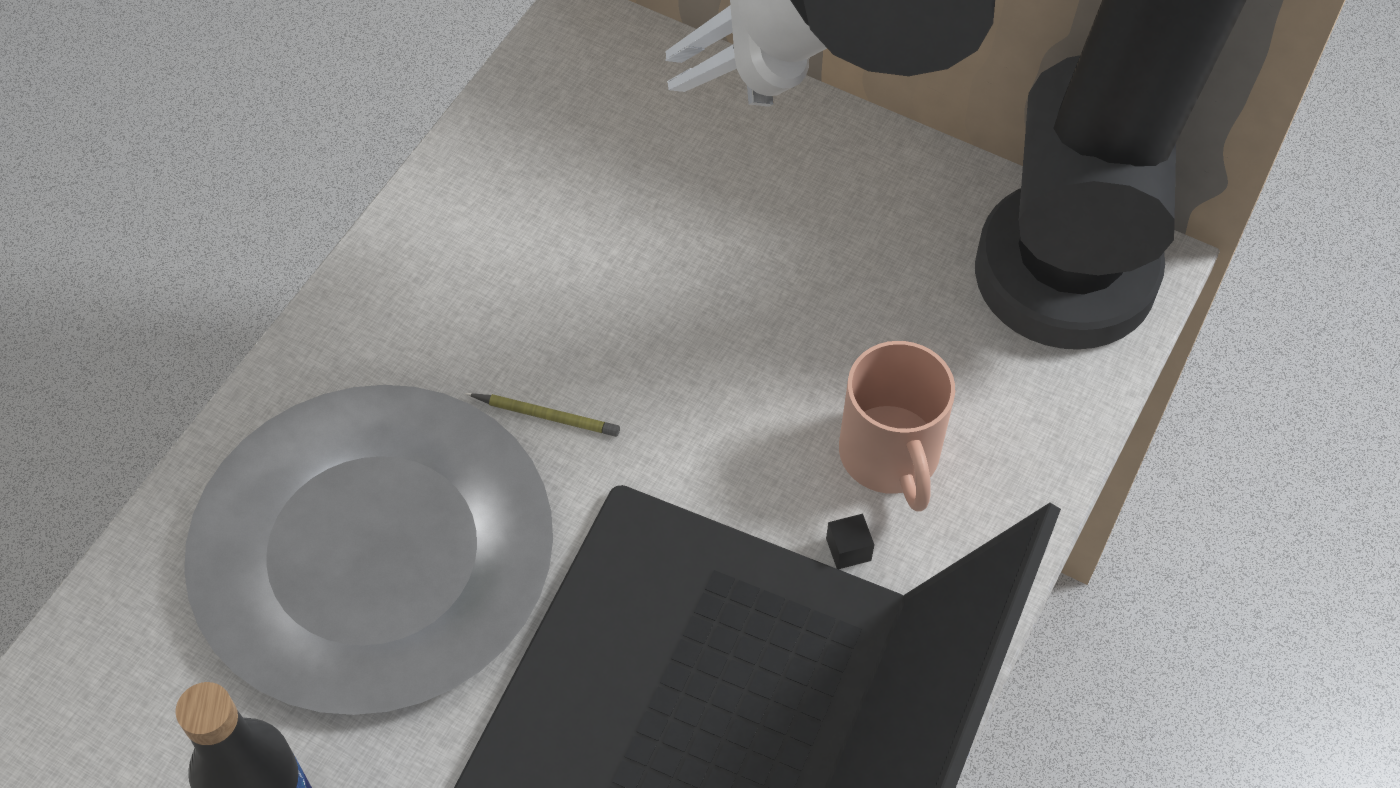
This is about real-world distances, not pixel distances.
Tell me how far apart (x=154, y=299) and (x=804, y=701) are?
3.956 feet

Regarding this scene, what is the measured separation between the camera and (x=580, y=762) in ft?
3.923

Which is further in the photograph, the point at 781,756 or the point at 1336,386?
the point at 1336,386

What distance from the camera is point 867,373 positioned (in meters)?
1.296

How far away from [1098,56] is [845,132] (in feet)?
1.130

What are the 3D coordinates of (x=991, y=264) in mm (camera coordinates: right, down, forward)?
(222, -99, 1377)

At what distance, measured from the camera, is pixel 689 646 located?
4.061 ft

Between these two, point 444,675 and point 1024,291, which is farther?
point 1024,291

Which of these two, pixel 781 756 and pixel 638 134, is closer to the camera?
pixel 781 756

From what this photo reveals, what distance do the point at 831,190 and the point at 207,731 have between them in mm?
700

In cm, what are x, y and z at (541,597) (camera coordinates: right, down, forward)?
(-11.1, 14.3, 127.0)

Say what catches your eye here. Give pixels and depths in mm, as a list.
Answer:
- pen [548, 414]: 1338 mm
- mug [902, 402]: 1341 mm

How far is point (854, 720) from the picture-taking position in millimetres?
1207

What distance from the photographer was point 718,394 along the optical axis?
1.357 m

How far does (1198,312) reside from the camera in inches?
59.14

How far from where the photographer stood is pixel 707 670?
1229 mm

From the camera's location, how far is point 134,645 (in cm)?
125.0

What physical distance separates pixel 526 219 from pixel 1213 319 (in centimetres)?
101.3
